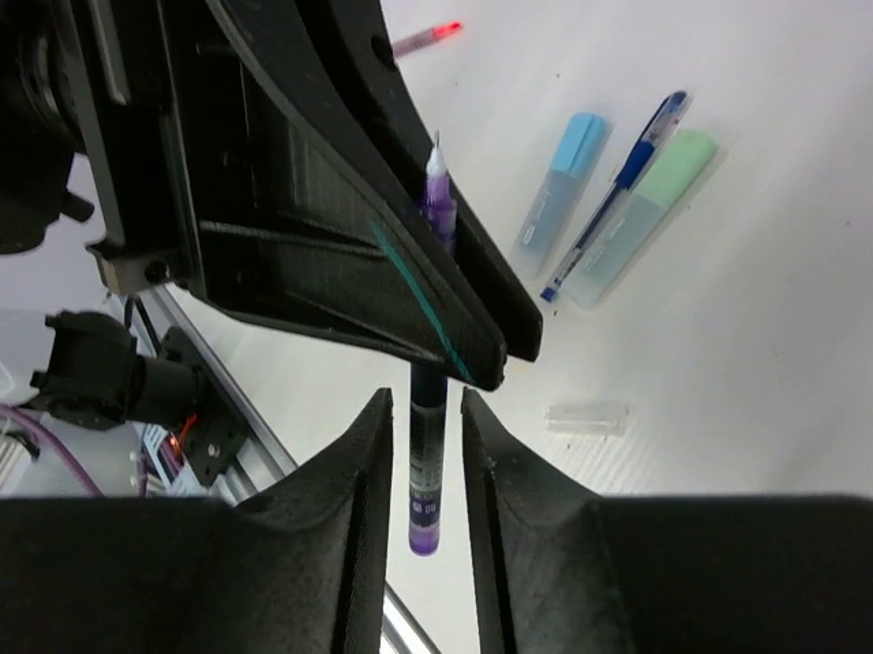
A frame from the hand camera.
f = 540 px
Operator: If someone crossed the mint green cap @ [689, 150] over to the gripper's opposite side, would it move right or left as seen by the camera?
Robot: left
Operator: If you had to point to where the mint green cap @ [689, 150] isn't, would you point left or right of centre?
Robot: left
